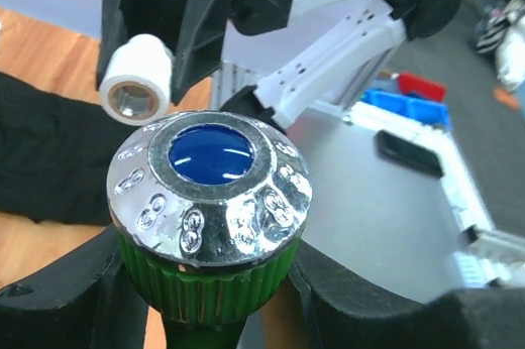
1. Of left or right, which half of the picture contains the white fitting?
left
2. If this image were displayed mirrored, would the white fitting show up on the right or left half?
right
